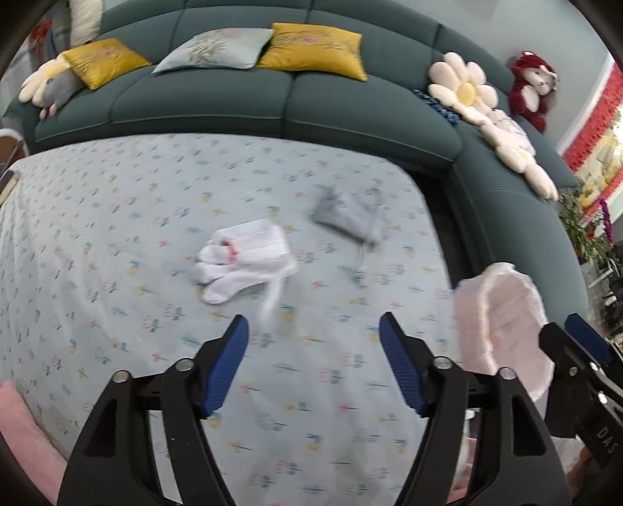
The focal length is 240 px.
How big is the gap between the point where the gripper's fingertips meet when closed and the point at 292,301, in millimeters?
125

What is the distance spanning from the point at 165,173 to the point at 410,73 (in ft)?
4.176

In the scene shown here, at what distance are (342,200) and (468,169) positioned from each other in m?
0.718

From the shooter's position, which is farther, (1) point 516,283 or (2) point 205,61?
(2) point 205,61

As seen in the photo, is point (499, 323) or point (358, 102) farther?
point (358, 102)

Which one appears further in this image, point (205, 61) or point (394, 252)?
point (205, 61)

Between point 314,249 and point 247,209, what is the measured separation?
10.4 centimetres

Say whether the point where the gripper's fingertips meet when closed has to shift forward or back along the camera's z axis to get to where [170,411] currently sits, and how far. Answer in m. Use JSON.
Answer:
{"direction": "back", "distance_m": 0.080}

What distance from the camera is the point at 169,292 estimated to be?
0.227m

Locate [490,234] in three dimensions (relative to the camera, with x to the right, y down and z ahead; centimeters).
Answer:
(55.5, -5.9, 59.9)

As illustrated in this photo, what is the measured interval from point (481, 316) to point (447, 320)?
0.049 meters

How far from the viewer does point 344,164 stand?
39.4 centimetres

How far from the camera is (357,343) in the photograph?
240 mm

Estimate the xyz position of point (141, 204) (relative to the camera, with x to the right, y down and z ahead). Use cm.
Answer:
(-24.3, -6.8, 27.3)

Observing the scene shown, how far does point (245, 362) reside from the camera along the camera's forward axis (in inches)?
8.21

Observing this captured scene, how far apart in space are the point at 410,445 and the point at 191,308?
11.16 inches

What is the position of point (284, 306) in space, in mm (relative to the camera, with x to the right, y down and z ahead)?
(-29, 56, 248)

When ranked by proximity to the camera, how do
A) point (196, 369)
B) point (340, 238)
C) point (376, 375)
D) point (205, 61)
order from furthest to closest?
point (205, 61)
point (340, 238)
point (376, 375)
point (196, 369)

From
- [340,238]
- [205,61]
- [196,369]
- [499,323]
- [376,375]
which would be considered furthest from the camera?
[205,61]

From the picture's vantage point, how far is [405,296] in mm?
282

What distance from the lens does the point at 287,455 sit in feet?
0.542

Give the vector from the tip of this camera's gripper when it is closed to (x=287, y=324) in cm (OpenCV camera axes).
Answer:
(-2.5, 3.8, 10.7)

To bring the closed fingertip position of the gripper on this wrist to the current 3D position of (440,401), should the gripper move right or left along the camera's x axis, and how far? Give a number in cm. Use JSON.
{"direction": "right", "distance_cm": 4.0}

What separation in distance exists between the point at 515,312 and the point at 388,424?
0.369 meters

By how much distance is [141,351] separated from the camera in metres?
0.185

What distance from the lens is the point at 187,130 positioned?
682 millimetres

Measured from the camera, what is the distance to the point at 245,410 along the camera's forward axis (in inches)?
7.22
